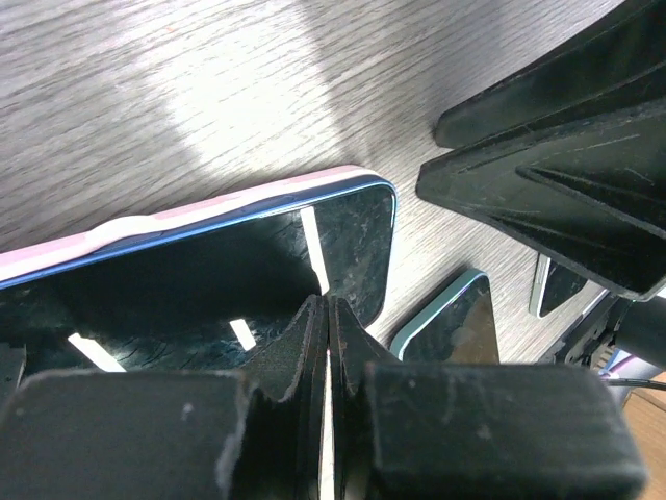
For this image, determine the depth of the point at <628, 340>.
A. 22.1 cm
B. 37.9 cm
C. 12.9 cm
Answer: B
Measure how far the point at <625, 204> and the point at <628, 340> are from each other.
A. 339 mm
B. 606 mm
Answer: A
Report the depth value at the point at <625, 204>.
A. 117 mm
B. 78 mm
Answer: A
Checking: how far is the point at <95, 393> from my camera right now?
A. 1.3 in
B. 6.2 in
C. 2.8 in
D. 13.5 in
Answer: A
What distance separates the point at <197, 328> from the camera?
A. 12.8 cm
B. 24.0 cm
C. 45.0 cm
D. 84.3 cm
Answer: A
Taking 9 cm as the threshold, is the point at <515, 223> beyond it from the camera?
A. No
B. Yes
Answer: B
